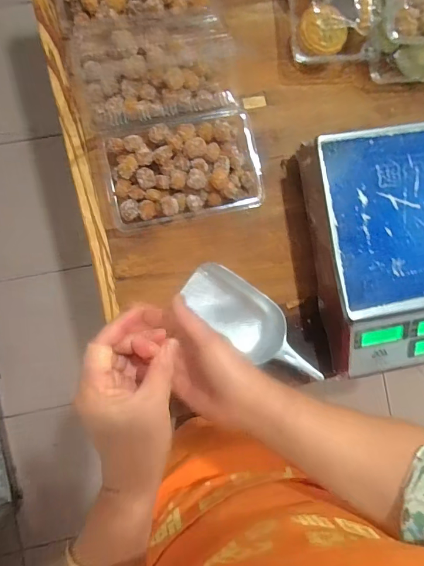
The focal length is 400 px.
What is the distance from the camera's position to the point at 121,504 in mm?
292

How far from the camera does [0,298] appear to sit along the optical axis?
124.4 centimetres

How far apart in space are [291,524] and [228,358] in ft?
0.43

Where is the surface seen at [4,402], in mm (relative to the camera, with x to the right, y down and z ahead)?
(-638, 367, 1221)

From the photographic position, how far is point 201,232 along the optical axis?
58.5cm

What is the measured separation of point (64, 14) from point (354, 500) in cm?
64.9

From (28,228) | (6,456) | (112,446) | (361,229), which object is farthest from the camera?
(28,228)

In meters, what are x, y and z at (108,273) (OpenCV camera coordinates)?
(-0.149, -0.013, 0.568)

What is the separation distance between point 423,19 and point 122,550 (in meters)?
0.66

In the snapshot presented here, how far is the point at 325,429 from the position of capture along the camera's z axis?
31.8 centimetres

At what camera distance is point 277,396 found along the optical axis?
0.33 meters

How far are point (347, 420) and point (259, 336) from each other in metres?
0.25

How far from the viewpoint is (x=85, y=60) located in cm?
51.8

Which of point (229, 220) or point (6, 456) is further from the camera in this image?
point (6, 456)

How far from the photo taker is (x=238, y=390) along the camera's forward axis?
0.34 meters

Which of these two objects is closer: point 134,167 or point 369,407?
point 134,167

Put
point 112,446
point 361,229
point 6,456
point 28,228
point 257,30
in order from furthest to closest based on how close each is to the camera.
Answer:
point 28,228, point 6,456, point 257,30, point 361,229, point 112,446

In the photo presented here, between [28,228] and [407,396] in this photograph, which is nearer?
[407,396]

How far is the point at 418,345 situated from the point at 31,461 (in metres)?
1.23

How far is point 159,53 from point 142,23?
6.1cm

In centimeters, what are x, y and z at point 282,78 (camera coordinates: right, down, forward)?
(10.4, -30.1, 58.5)

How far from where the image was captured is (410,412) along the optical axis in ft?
4.13

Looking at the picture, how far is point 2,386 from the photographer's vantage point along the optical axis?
3.999 ft
